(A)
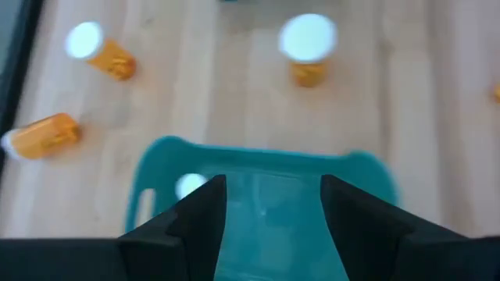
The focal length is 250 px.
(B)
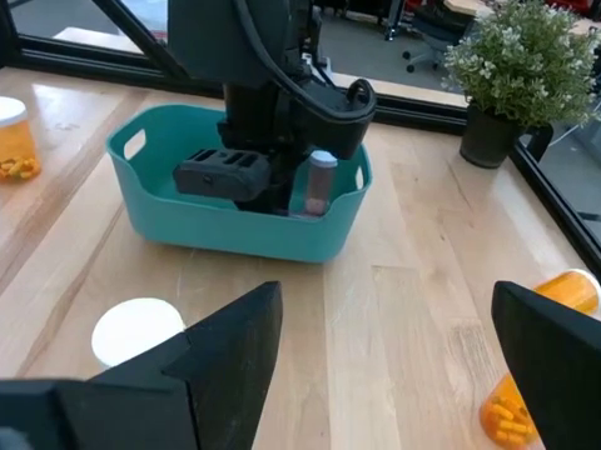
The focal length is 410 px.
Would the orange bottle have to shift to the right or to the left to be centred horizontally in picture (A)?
Right
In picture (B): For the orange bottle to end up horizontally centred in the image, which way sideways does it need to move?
Left
